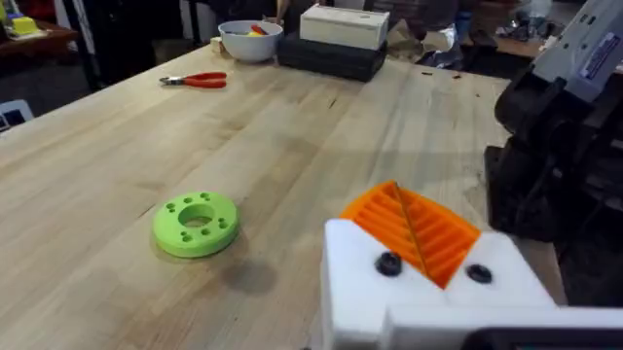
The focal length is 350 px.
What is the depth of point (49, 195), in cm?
42.6
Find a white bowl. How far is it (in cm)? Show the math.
Pixel: (251, 39)
Opposite edges: (221, 39), (277, 43)
Apparent span = sqrt((277 - 221)^2 + (43 - 39)^2) = 56 px
Real span: about 12.8 cm
Distance from the camera = focal length * real span / apparent span = 350 * 12.8 / 56 = 80.0 cm
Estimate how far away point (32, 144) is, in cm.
51.5
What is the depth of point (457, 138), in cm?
60.5
